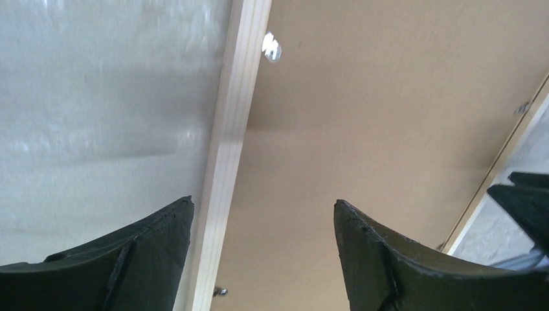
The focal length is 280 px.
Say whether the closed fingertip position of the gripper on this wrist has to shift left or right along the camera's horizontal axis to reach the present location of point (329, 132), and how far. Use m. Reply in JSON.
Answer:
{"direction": "right", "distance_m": 0.047}

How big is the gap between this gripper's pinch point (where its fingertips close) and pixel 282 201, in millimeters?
81

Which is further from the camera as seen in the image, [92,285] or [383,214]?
[383,214]

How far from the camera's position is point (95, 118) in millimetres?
147

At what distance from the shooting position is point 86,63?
13.5cm

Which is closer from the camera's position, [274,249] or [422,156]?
[274,249]

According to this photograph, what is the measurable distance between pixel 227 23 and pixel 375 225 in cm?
12.7

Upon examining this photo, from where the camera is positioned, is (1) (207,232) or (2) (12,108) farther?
(1) (207,232)

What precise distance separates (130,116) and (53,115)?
0.114 feet

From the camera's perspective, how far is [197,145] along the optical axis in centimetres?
17.7

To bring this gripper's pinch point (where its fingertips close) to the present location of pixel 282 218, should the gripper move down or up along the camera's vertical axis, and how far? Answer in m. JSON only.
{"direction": "down", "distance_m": 0.027}

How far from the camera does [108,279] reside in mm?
71

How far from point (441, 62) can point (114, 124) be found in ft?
0.795

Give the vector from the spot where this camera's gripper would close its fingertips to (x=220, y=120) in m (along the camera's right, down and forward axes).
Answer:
(-0.029, -0.048, 0.026)

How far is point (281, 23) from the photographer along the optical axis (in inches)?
6.39

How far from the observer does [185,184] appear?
0.186m

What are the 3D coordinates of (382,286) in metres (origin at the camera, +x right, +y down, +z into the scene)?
(0.031, 0.038, 0.082)

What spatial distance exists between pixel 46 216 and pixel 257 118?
13.8 centimetres

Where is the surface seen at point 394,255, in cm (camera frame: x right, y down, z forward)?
(3.2, 2.7, 7.6)

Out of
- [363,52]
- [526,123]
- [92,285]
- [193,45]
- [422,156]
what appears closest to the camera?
[92,285]

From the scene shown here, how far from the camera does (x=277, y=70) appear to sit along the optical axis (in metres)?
0.175

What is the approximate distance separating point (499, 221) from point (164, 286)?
1.690 ft

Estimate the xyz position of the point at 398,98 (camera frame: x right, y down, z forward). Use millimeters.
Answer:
(97, -49, 226)

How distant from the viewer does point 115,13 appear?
130 mm

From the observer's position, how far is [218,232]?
0.216 m

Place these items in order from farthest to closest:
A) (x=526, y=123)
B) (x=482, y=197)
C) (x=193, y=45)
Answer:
1. (x=482, y=197)
2. (x=526, y=123)
3. (x=193, y=45)

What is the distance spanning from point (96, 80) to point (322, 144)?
151 millimetres
